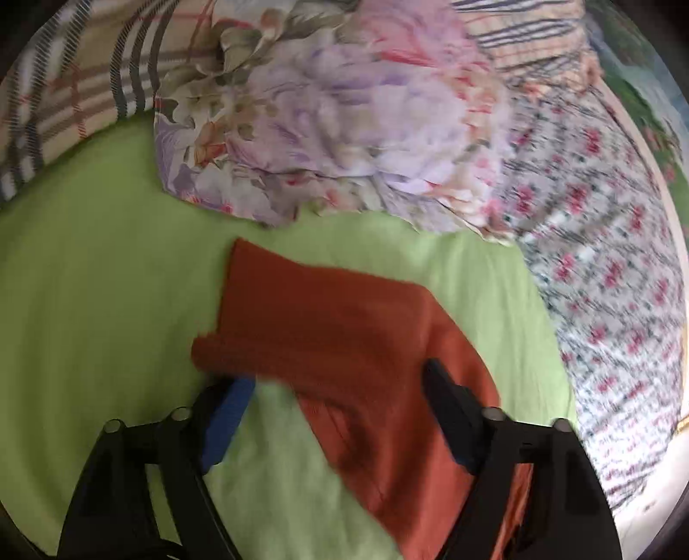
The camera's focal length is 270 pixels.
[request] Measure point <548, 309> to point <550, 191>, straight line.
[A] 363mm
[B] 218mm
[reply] B
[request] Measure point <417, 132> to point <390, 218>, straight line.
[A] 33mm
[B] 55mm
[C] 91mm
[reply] C
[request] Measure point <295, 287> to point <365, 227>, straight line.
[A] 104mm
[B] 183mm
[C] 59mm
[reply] A
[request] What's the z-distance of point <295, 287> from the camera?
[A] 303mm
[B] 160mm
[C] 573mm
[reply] B
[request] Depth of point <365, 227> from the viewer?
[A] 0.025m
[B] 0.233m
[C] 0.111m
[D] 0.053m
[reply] B
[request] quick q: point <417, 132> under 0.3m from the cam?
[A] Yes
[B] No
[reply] A
